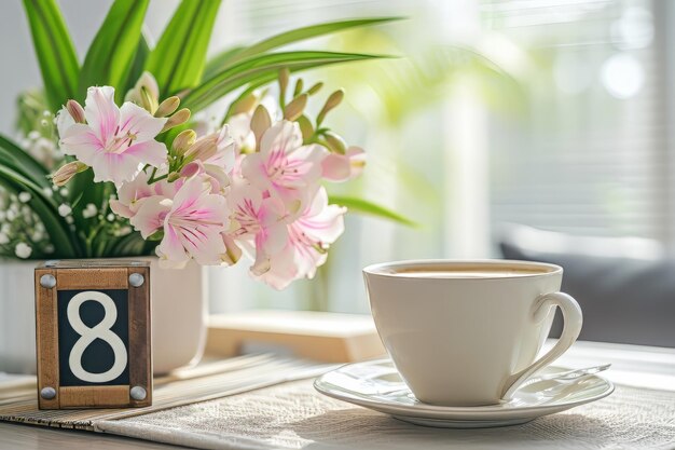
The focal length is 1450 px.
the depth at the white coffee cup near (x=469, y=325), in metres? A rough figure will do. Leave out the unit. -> 0.73
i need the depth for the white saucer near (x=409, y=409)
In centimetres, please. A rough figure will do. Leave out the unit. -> 72
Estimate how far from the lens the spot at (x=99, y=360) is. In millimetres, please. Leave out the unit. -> 814
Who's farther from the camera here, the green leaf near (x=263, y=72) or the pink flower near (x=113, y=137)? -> green leaf
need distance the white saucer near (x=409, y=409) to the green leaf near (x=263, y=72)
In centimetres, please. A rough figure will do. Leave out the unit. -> 28
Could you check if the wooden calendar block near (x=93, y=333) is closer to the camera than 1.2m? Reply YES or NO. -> YES
